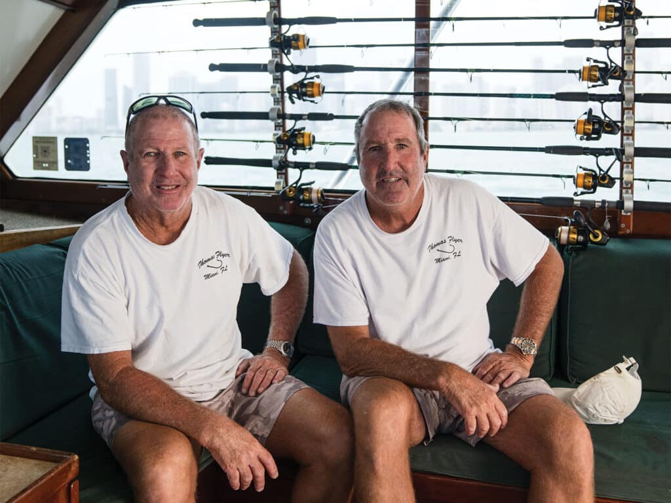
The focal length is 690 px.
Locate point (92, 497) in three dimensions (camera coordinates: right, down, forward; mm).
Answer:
(-614, 621, 1729)

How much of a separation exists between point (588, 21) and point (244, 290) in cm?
186

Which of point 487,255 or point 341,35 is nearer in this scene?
point 487,255

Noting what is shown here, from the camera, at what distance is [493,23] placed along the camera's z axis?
303cm

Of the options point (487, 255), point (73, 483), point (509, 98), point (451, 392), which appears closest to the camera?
point (73, 483)

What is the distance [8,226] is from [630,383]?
2659 millimetres

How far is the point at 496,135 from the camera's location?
3.13 meters

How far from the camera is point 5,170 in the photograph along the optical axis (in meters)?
4.00

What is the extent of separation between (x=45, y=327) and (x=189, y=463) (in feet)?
2.87

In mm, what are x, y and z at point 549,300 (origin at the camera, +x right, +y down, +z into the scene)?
(704, 161, 2256)

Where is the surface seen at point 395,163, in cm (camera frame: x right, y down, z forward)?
(19, -28, 215)

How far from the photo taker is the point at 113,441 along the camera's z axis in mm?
1860

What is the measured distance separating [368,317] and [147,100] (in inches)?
38.0

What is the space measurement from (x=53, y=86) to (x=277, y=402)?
2724 millimetres

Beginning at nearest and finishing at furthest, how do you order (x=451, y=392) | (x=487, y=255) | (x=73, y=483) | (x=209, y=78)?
(x=73, y=483) < (x=451, y=392) < (x=487, y=255) < (x=209, y=78)

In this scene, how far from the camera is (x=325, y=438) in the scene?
194 cm

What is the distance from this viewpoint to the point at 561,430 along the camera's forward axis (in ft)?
5.90

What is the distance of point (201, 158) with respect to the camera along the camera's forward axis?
7.18 ft

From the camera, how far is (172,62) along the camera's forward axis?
3.75m

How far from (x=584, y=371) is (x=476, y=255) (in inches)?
28.4

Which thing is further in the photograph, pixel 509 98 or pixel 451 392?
pixel 509 98

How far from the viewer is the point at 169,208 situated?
200cm
